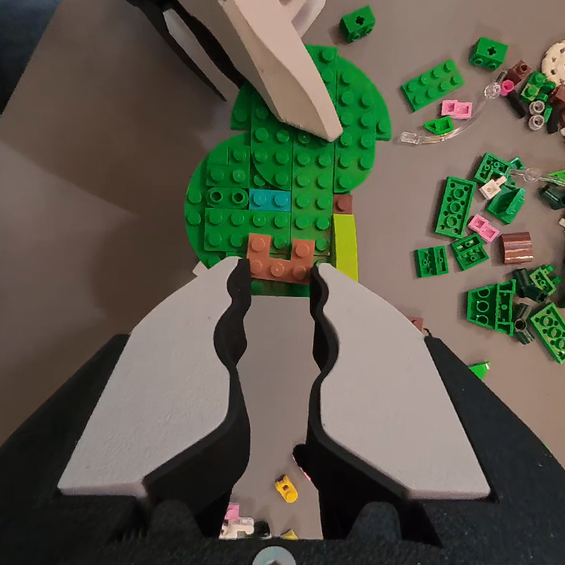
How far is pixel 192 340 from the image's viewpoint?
0.091m

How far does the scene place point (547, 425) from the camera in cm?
23.1

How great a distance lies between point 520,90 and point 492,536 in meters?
0.250

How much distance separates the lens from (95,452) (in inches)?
2.59

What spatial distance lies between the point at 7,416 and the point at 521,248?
298 millimetres

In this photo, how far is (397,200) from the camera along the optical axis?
0.747ft

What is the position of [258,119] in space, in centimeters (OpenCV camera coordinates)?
(-0.9, -6.1, 15.3)

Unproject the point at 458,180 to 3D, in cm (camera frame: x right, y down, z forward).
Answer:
(9.7, -5.5, 22.4)

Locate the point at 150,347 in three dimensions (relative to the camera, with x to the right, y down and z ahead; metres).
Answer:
(-0.030, 0.015, 0.088)

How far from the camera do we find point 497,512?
0.193 ft

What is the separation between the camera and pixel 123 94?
8.65 inches

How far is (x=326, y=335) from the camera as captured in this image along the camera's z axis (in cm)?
9.6

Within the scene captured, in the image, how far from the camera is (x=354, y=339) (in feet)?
0.303

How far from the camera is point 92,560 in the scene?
0.049 metres
